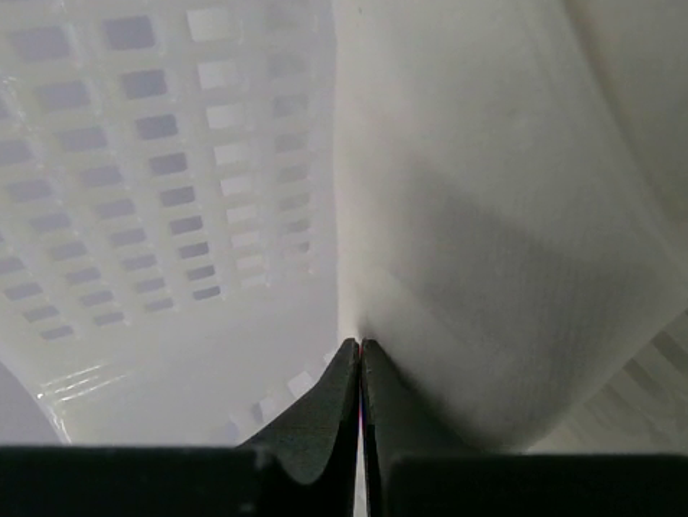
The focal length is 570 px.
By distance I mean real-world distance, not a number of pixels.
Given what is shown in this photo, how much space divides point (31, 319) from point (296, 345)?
0.078 meters

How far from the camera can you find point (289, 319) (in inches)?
7.40

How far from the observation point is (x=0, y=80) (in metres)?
0.116

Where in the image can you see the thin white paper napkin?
(509, 269)

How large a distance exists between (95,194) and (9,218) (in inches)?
0.77

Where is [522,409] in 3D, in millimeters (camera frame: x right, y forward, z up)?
(35, 108, -30)

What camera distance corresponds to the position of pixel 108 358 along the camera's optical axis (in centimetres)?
17.4

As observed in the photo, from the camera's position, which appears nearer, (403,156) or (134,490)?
(134,490)

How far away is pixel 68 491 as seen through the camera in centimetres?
3.2

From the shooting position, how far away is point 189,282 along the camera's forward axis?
17.0 cm

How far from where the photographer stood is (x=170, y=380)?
0.182 m

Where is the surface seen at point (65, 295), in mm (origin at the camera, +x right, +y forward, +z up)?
(-75, 156, -10)

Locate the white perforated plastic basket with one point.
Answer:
[78, 153]

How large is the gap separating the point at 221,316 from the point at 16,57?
92 millimetres

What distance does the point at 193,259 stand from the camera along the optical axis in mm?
165

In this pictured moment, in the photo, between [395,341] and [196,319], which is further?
[196,319]

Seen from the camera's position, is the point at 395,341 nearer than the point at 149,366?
Yes

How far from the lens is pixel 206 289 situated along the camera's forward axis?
17.4 cm
